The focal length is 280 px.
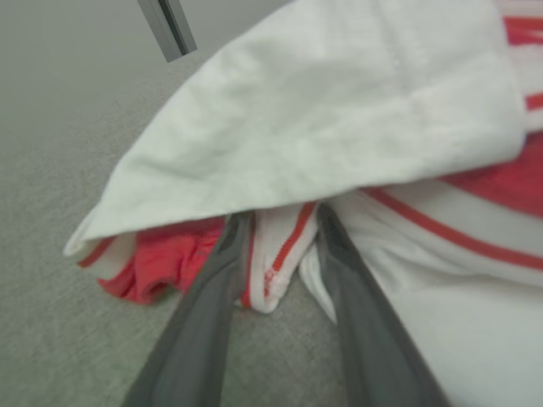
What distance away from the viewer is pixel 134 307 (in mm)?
97

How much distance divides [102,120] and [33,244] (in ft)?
0.305

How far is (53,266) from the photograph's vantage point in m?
0.115

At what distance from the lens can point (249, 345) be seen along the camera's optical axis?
81 millimetres

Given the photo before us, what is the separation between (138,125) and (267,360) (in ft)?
0.486

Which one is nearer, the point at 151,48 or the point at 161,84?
the point at 161,84

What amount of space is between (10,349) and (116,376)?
0.153 feet

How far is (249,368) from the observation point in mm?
78

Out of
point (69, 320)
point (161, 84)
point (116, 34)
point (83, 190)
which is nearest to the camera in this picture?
point (69, 320)

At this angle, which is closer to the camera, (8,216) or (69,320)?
(69,320)

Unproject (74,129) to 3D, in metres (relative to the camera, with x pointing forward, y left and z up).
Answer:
(0.188, 0.130, 0.049)

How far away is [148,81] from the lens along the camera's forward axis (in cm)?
20.9

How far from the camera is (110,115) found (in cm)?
18.7

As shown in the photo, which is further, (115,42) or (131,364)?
(115,42)

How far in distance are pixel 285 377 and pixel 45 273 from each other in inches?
4.09

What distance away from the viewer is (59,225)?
129 millimetres

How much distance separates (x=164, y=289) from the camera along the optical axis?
0.101 m

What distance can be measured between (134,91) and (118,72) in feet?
1.147

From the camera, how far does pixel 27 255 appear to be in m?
0.123

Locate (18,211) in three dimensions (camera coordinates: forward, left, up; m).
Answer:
(0.145, 0.129, -0.004)

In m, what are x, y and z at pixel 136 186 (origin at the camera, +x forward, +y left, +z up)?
(0.090, 0.043, 0.005)

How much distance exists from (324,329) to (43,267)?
115 mm

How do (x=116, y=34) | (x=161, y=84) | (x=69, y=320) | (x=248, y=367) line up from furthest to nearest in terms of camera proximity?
1. (x=116, y=34)
2. (x=161, y=84)
3. (x=69, y=320)
4. (x=248, y=367)
